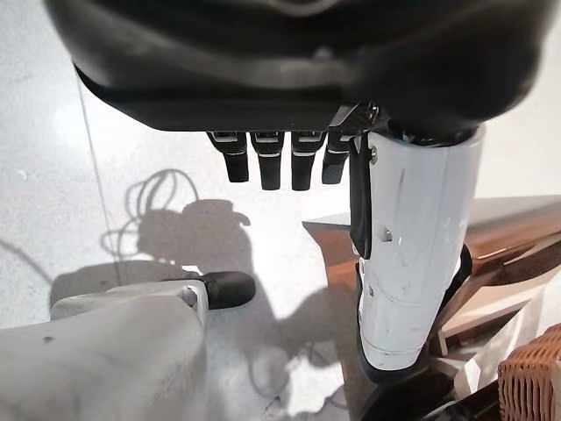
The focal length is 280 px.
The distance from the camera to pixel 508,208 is 0.36 m.
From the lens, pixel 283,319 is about 0.57 m away.
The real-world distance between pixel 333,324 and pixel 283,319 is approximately 0.11 m.
